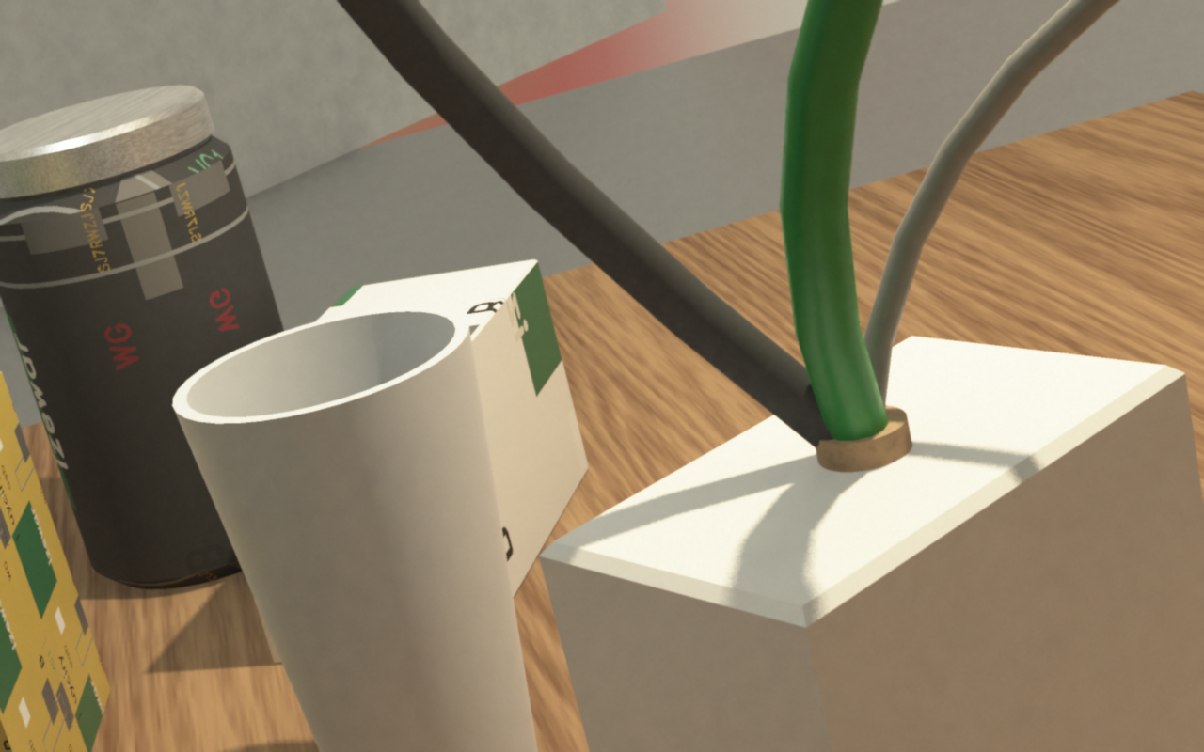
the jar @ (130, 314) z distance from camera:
60 cm
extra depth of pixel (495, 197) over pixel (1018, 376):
388 cm
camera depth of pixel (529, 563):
59 cm
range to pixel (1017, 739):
32 cm
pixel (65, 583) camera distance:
55 cm
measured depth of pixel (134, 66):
454 cm
